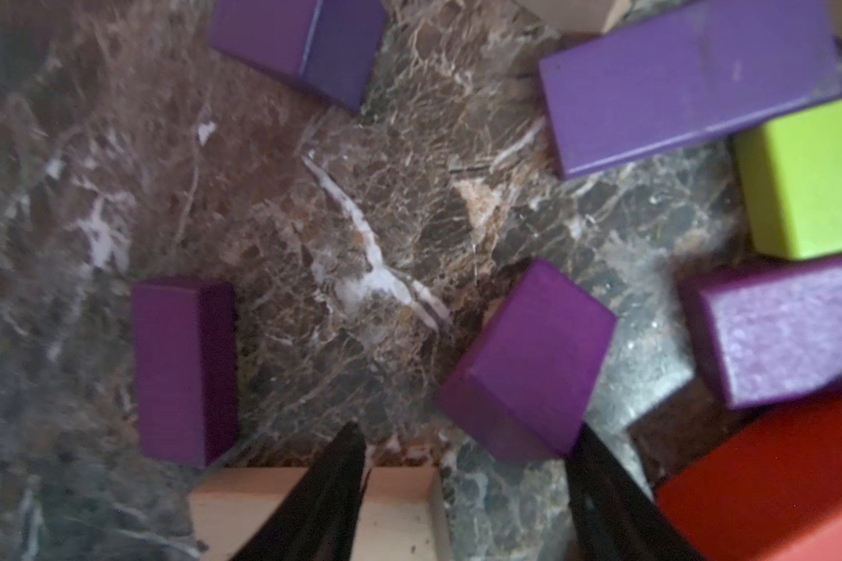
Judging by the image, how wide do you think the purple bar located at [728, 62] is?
Roughly 1.1 inches.
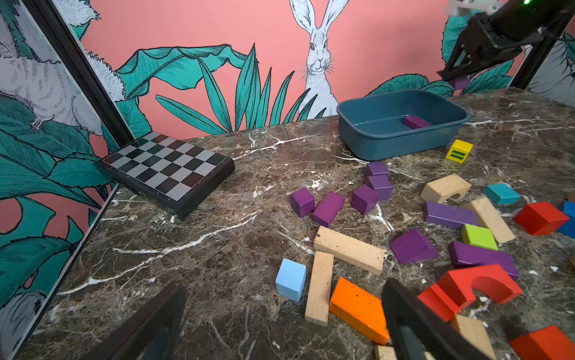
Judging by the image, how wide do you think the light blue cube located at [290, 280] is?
Roughly 1.2 inches.
